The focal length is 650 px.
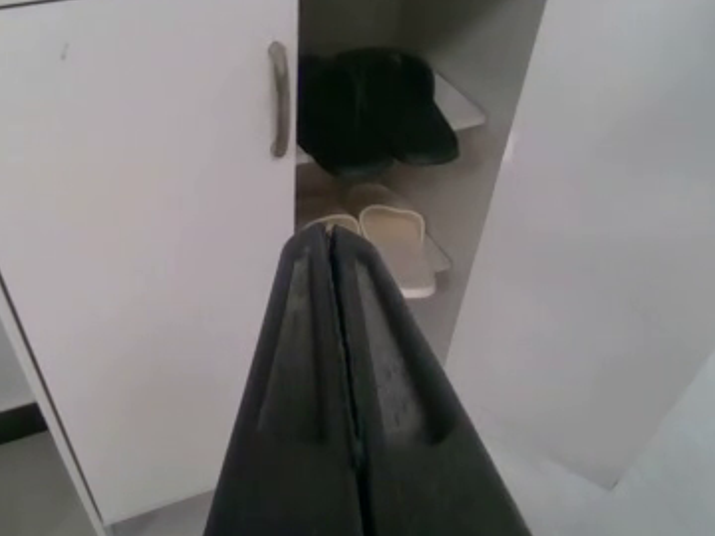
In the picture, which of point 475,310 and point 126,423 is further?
point 475,310

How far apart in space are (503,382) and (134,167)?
1.734 ft

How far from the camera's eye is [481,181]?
0.663 metres

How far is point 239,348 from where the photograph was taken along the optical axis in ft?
2.005

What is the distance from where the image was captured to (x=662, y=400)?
0.718 meters

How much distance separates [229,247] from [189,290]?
0.175ft

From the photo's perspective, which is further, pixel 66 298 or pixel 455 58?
pixel 455 58

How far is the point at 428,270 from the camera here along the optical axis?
746 millimetres

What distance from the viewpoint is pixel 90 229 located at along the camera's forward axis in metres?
0.462

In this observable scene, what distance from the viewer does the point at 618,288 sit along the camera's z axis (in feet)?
2.192

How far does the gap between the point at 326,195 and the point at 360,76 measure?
208 mm

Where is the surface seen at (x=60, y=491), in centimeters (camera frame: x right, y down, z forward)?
(-42.2, 31.8, 86.8)

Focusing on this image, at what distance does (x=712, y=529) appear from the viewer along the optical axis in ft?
3.105

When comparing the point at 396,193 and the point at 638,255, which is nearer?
the point at 638,255

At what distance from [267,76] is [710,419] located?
925 millimetres

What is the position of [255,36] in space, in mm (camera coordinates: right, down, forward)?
(-70, -155, 431)

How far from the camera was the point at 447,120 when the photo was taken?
2.105 feet

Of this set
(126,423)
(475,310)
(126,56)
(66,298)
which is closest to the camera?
(126,56)

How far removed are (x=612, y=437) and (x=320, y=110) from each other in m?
0.500

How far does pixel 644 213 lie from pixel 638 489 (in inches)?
20.57

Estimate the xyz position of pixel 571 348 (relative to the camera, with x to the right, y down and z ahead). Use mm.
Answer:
(227, 87, 731)

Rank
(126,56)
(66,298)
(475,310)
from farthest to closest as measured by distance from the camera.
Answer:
(475,310)
(66,298)
(126,56)

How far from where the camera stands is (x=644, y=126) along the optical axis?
0.577 metres
